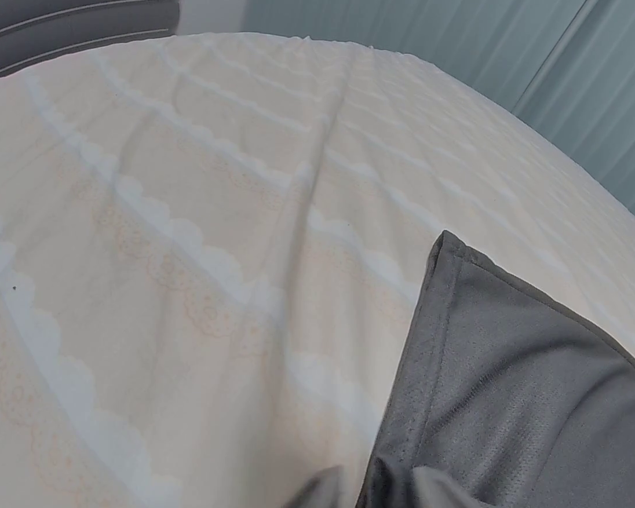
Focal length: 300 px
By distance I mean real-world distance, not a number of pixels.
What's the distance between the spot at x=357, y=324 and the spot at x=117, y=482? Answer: 11.0 centimetres
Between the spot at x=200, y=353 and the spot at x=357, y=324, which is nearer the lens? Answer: the spot at x=200, y=353
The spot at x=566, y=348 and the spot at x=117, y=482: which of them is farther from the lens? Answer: the spot at x=566, y=348
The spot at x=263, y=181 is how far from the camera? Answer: 19.6 centimetres
